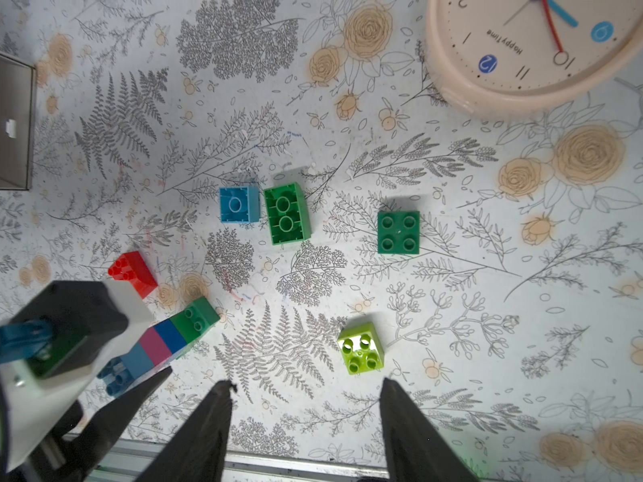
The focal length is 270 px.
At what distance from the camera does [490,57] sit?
7.13 inches

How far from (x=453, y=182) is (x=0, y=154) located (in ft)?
1.674

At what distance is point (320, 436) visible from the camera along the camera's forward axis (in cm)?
27.7

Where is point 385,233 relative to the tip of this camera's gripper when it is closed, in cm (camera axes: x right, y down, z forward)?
(5.5, -5.6, 12.4)

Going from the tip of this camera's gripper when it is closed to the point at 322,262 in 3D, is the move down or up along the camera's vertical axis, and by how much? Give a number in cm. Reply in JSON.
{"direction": "up", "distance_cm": 3.1}

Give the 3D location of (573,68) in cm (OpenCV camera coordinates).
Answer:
(15.1, -9.7, 17.3)

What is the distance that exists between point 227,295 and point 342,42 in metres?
0.249

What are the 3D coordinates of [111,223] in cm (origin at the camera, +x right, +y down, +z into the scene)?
(-25.8, -2.0, 31.7)

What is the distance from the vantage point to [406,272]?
9.37 inches

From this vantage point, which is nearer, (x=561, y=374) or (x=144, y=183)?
(x=561, y=374)

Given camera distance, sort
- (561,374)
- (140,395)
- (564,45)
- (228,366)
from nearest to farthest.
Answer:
(564,45), (140,395), (561,374), (228,366)

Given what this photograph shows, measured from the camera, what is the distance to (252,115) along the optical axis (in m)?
0.256

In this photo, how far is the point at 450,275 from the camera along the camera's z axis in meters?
0.230

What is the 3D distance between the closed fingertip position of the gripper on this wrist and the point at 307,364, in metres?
0.188

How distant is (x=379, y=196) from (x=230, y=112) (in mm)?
165

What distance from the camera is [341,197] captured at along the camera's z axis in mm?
244

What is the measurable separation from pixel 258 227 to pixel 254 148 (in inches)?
2.83

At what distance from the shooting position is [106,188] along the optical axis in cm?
31.2

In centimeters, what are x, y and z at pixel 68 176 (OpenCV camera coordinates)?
(-32.5, -7.7, 32.6)

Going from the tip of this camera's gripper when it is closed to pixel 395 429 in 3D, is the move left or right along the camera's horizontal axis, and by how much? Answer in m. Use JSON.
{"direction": "right", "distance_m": 0.027}

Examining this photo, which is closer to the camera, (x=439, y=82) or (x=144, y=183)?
(x=439, y=82)

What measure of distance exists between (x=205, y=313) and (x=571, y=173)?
0.332m

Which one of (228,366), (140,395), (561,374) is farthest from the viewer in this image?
(228,366)

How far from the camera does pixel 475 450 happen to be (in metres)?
0.241

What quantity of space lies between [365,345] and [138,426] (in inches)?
13.15

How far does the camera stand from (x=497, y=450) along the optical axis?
9.30 inches

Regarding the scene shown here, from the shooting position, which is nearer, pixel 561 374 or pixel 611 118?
pixel 611 118
